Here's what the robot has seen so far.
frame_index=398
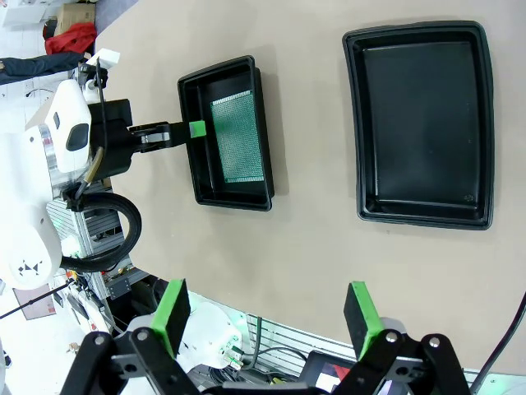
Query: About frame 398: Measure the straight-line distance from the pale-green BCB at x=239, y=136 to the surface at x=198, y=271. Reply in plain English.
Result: The 3D distance between the pale-green BCB at x=239, y=136 and the surface at x=198, y=271 comes to 28.2 centimeters.
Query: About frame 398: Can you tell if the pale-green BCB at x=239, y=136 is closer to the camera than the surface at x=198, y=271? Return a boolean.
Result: True
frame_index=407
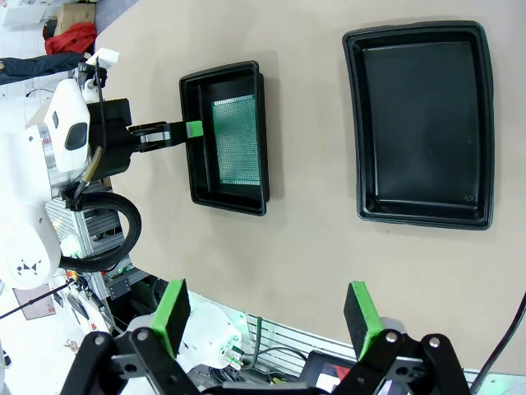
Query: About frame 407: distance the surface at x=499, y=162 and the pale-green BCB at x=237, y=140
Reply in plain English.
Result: A straight line from the surface at x=499, y=162 to the pale-green BCB at x=237, y=140 would be 32.2 centimeters long.
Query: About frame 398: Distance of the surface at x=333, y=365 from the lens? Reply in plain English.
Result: Judging by eye, the surface at x=333, y=365 is 57.0 centimeters from the camera.
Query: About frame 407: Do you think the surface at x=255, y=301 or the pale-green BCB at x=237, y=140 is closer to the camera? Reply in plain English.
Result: Between the pale-green BCB at x=237, y=140 and the surface at x=255, y=301, the nearer to the camera turns out to be the pale-green BCB at x=237, y=140.
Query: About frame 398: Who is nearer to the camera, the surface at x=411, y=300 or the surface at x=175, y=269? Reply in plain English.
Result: Between the surface at x=411, y=300 and the surface at x=175, y=269, the one more in the foreground is the surface at x=411, y=300.
